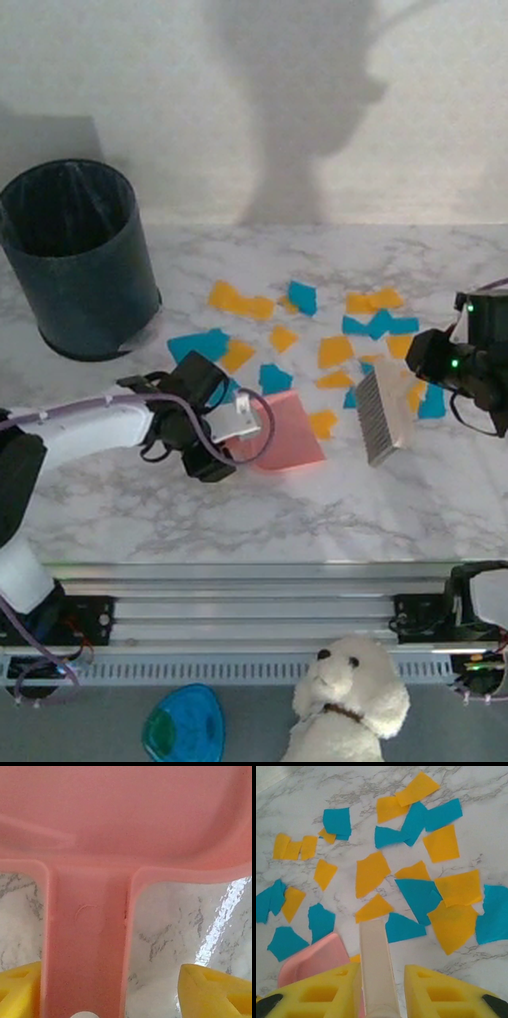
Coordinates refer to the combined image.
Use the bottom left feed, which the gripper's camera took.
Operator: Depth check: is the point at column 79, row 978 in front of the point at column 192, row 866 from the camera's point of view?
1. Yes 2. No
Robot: 1. Yes
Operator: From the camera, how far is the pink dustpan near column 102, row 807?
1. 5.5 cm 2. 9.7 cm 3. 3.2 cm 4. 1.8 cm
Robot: 2. 9.7 cm
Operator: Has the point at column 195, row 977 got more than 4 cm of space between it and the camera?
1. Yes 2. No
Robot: 1. Yes
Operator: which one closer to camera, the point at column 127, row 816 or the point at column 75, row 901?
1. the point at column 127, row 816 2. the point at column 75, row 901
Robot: 2. the point at column 75, row 901
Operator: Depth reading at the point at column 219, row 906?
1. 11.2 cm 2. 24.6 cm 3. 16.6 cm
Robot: 1. 11.2 cm
